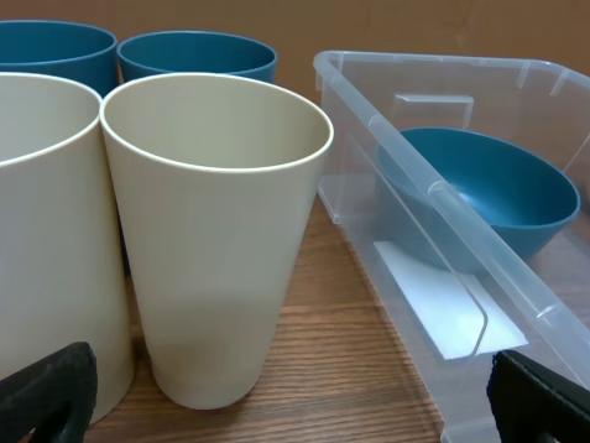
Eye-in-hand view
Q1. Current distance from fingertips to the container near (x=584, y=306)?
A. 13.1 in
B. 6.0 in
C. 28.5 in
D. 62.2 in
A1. A. 13.1 in

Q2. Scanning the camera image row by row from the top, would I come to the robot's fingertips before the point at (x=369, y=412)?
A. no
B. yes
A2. B. yes

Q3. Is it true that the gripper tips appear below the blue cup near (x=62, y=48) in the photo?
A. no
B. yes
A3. B. yes

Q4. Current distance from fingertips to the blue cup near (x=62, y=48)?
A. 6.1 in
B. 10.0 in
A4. B. 10.0 in

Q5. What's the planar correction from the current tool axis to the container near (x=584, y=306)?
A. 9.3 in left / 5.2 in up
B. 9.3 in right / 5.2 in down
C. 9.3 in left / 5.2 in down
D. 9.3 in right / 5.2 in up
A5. B. 9.3 in right / 5.2 in down

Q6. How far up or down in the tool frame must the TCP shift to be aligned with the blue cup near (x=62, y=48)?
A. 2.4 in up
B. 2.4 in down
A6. A. 2.4 in up

